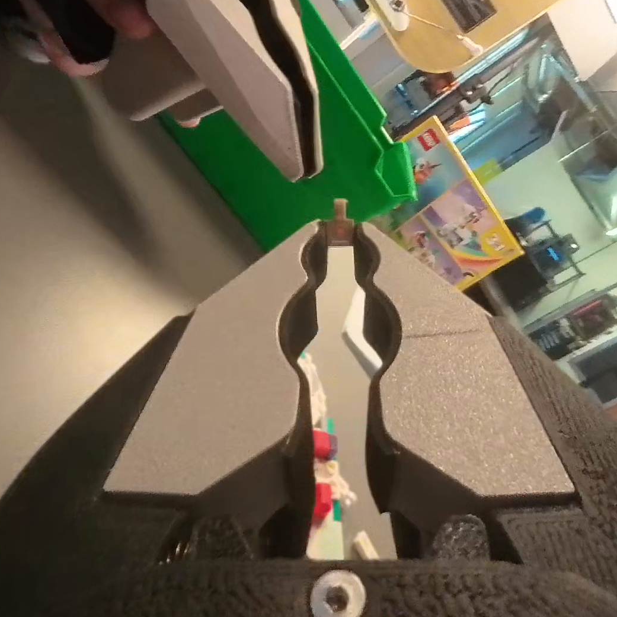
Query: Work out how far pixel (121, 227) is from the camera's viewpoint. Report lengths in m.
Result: Depth: 0.214 metres.
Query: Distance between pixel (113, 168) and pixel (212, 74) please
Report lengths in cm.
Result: Looks like 11.5 centimetres.
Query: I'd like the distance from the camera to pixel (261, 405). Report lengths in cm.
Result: Pixel (261, 405) sits about 8.0 centimetres away.
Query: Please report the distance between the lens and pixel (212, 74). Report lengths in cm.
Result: That's 13.5 centimetres.
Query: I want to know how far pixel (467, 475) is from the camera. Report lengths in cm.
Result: Around 6.7 centimetres.
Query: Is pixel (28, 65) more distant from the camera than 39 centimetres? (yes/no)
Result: No.
